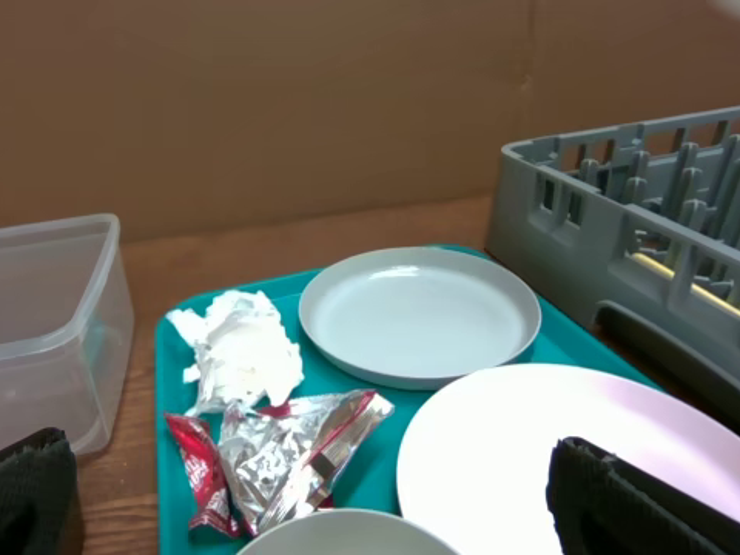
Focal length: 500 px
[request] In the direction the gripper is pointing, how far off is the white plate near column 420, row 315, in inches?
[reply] 11.5 inches
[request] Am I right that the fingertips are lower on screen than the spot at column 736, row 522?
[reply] No
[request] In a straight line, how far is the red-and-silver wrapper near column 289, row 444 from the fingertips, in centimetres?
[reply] 18.9 centimetres
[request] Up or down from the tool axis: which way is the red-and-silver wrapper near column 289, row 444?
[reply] Down
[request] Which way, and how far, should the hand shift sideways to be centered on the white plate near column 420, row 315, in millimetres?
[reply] Right: 88 millimetres
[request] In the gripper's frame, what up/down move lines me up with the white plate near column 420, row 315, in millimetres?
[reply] Down: 139 millimetres
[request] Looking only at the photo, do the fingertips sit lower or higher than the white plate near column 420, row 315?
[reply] Lower
